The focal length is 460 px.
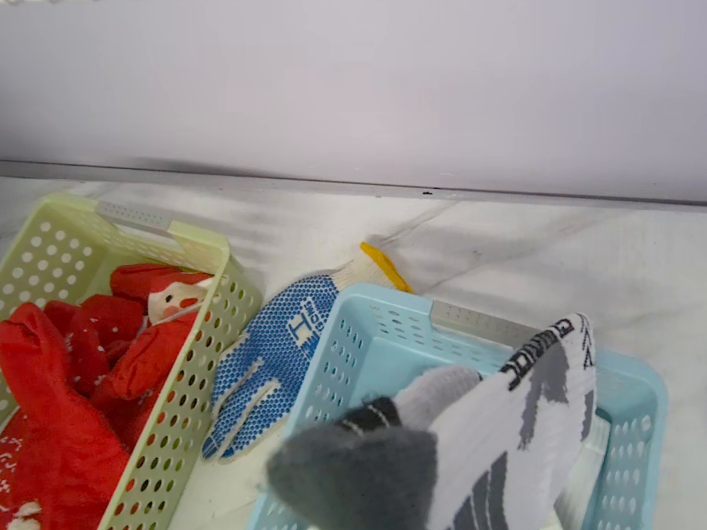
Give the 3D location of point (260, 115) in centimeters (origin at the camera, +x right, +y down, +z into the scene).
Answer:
(-8.2, -12.4, 43.4)

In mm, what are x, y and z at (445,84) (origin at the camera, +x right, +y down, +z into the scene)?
(70, -124, 348)

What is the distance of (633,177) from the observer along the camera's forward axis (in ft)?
1.24

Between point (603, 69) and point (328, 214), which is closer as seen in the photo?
point (603, 69)

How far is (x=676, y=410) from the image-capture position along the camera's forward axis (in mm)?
310

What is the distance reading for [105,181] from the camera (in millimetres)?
558

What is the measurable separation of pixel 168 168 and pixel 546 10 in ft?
1.41

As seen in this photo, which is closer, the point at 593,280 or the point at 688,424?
the point at 688,424

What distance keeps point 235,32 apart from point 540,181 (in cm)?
27.6

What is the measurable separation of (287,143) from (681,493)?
415 mm

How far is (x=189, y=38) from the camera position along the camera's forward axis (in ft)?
1.24

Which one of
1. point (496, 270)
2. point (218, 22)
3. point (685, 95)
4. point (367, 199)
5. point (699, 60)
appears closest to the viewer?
point (699, 60)

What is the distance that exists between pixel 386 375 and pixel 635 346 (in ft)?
0.63

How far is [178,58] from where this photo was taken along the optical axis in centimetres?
39.9

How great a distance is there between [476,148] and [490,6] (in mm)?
125

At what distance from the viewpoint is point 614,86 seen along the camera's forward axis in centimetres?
31.1

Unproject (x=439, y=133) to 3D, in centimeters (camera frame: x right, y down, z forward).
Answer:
(7.4, -10.3, 39.5)

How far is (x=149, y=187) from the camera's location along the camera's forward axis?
0.53 meters

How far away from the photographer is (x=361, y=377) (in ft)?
1.22

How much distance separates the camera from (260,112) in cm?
42.8

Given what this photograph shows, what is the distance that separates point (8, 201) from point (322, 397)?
487mm

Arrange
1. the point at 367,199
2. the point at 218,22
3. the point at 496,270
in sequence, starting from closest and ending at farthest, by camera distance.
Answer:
the point at 218,22
the point at 496,270
the point at 367,199

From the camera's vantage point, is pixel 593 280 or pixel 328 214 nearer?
pixel 593 280
